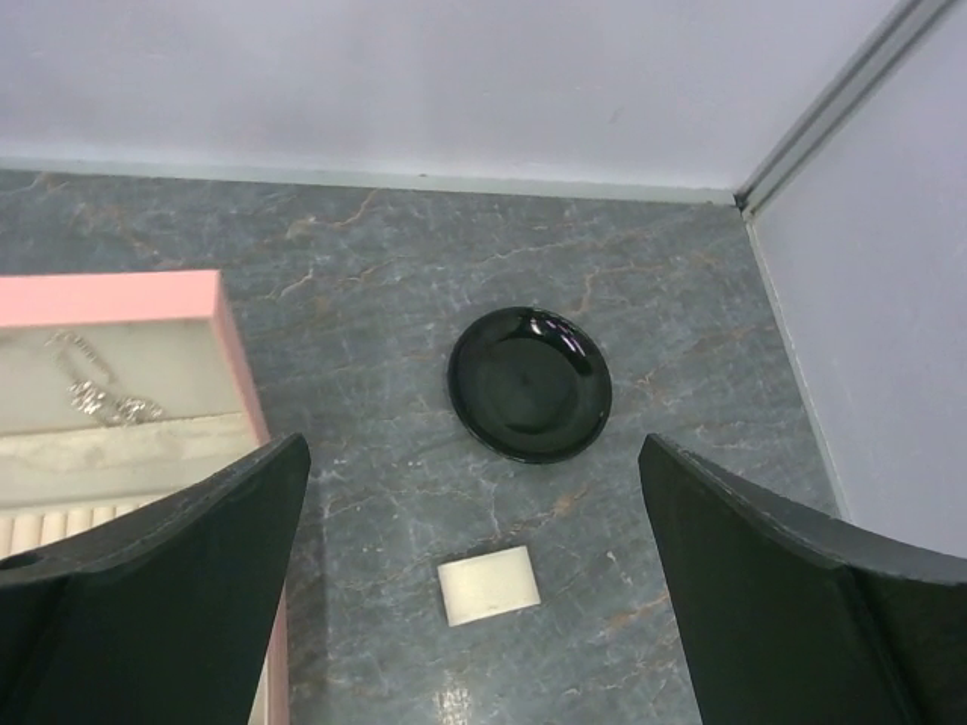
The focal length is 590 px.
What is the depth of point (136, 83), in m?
0.509
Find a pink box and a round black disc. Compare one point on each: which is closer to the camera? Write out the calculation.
Pink box: at (142, 355), depth ≈ 30.0 cm
Round black disc: at (529, 381), depth ≈ 54.4 cm
Depths: 30.0 < 54.4
Closer to the camera: pink box
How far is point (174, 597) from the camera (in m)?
0.086
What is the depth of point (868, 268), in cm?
56.6
